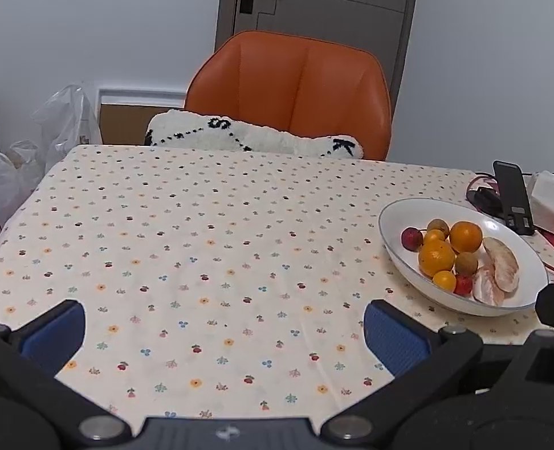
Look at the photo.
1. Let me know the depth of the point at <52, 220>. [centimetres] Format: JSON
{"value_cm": 40.8}
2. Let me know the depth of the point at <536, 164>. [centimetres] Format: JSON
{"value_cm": 111.5}
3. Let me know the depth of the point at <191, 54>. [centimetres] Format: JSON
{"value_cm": 167.9}
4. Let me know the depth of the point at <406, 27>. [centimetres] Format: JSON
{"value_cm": 177.3}
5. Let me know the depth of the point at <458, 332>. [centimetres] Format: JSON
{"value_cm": 9.8}
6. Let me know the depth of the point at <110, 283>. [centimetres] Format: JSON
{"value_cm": 34.5}
